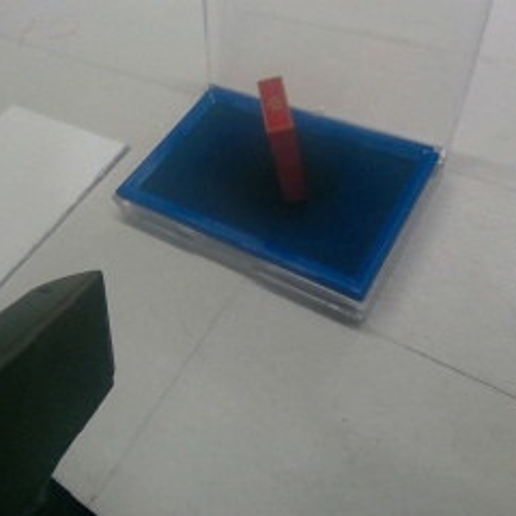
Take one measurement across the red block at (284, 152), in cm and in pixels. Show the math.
Real size: about 5.1 cm
Opposite edges: (269, 78), (295, 200)
Size in pixels = sqrt((295 - 269)^2 + (200 - 78)^2) = 125 px
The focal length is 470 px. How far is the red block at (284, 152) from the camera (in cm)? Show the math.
Depth = focal length * real size / size in pixels = 470 * 5.1 / 125 = 19.2 cm
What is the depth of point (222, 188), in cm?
22.0
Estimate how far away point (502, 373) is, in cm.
17.2
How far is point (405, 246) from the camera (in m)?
0.204
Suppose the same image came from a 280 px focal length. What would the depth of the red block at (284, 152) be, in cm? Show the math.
Depth = focal length * real size / size in pixels = 280 * 5.1 / 125 = 11.4 cm
